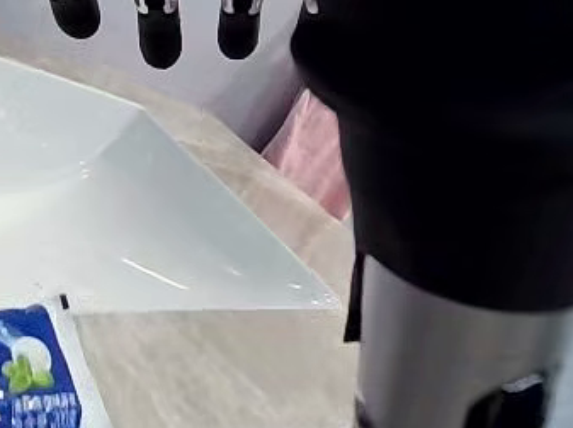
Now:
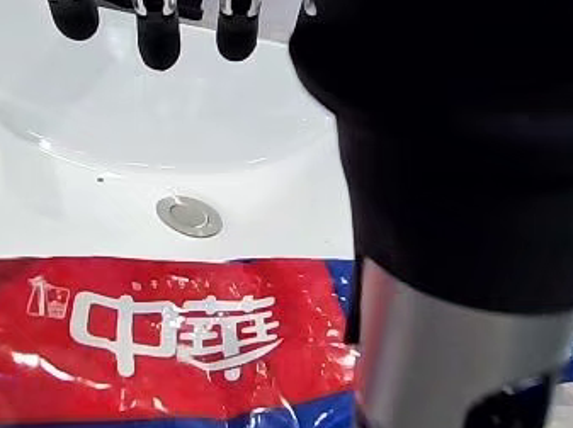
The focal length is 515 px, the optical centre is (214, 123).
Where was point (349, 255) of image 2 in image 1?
[66, 298]
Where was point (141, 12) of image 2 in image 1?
on the gripper
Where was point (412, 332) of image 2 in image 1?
on the gripper
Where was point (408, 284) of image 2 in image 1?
on the gripper
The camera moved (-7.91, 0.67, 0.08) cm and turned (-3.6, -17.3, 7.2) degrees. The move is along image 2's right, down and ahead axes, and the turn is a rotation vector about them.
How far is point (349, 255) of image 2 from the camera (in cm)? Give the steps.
Same point in image 1: (66, 298)
Lens distortion: small
Without the rotation = (66, 298) rotated by (3.6, 17.3, -7.2) degrees = (246, 264)
Parallax in x = 246 - 349 = -103 px
Pixels from centre = 246 - 214 = 32 px
Depth = (focal length · move right - pixels from centre · move ahead) / parallax = (515 · (-7.91) - 32 · 0.08) / (-103) = (-4073.65 - 2.56) / (-103) = -4076.21 / (-103) = 39.6 cm
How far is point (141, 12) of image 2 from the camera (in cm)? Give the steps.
Same point in image 1: it moves with the camera, so can't triangulate
Estimated depth ≈ 17.5 cm
